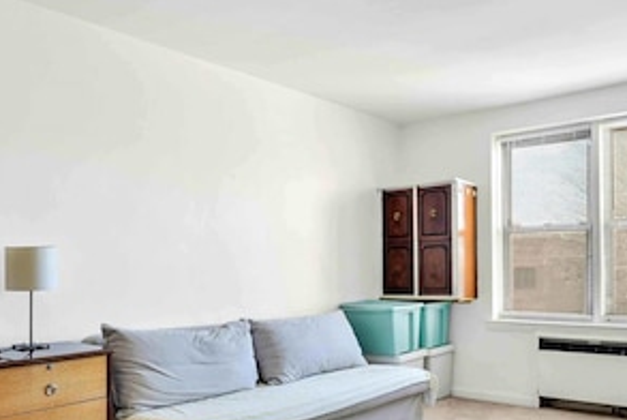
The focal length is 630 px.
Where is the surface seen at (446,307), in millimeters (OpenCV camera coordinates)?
(1210, 889, 5543)

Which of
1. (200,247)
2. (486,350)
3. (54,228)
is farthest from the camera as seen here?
(486,350)

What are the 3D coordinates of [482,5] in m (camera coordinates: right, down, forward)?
(0.92, -1.08, 3.42)

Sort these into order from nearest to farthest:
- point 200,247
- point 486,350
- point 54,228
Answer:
point 54,228 → point 200,247 → point 486,350

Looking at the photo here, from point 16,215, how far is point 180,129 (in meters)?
1.20

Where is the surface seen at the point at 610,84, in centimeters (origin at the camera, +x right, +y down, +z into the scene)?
(229, -95, 472)

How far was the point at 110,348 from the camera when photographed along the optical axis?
3.43 meters

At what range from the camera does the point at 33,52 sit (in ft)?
12.0

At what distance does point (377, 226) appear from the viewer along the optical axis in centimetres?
584

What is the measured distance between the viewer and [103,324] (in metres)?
3.69

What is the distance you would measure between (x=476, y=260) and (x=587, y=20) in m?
2.41

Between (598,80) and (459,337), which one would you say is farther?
(459,337)

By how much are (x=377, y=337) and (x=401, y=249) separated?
93cm

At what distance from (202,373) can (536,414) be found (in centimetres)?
267

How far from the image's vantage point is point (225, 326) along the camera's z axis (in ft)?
13.3

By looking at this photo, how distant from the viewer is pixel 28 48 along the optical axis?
364 centimetres

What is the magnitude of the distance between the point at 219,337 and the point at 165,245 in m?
0.70

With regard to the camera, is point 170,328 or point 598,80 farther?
point 598,80

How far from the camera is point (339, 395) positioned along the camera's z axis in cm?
368

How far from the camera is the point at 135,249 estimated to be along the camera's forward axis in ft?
13.1

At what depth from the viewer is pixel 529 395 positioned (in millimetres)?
4962

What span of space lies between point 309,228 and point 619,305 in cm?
255

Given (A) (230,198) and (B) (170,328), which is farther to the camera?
(A) (230,198)
